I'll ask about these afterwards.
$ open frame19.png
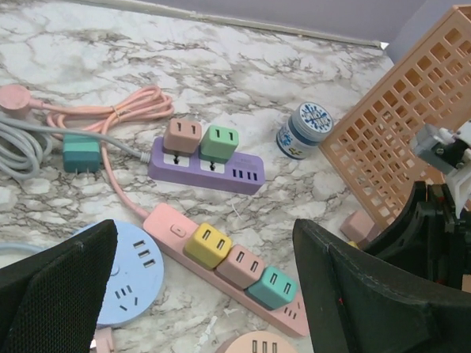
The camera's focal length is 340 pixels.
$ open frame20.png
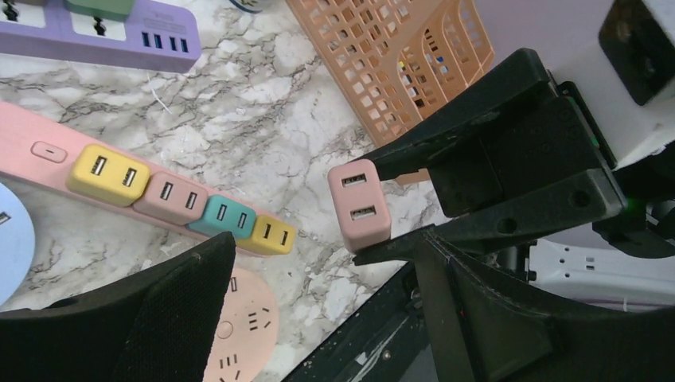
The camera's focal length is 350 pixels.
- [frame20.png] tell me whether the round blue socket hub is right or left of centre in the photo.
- Left
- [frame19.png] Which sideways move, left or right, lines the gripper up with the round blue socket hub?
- Left
